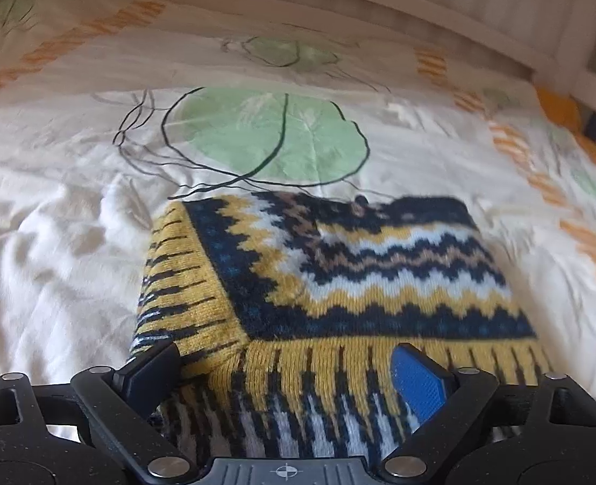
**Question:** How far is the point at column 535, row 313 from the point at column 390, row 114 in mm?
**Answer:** 402 mm.

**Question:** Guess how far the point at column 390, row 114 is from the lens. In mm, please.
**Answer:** 580 mm.

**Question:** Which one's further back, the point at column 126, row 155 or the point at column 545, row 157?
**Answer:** The point at column 545, row 157.

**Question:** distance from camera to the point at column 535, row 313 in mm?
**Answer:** 266 mm.

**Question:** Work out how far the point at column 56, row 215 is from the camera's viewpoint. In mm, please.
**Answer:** 239 mm.

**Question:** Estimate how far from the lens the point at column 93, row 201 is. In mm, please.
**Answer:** 259 mm.

